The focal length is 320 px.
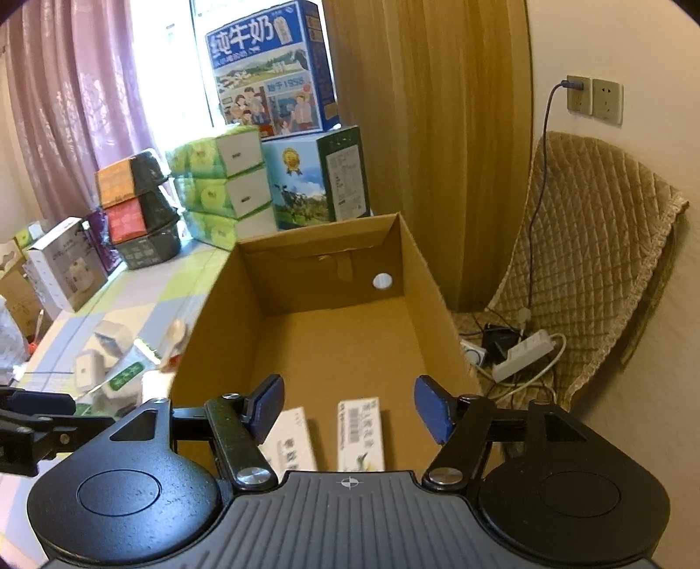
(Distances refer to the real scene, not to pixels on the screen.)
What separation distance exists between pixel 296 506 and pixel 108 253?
2.899 feet

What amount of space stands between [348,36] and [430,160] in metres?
0.354

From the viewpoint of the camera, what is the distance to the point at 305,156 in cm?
54.4

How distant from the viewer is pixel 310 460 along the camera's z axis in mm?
265

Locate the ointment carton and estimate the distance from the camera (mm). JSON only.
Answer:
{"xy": [359, 433], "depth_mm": 281}

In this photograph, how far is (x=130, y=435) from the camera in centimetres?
6.4

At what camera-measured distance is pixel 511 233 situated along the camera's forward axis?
2.845 ft

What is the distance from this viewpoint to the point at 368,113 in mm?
639

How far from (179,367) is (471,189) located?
0.787 meters

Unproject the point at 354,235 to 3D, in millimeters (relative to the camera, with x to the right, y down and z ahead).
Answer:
(7, -83, 399)

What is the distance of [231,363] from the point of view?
0.330 m

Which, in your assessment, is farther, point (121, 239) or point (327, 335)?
point (121, 239)

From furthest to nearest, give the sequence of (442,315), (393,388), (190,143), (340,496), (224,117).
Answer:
(224,117) > (190,143) > (393,388) > (442,315) > (340,496)

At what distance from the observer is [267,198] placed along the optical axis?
612mm

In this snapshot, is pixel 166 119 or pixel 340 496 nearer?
pixel 340 496

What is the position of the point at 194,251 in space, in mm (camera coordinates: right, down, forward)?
(-362, -122, 704)

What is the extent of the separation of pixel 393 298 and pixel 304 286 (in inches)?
5.03

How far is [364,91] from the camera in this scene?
608 mm

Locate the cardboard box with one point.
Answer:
[420, 279]
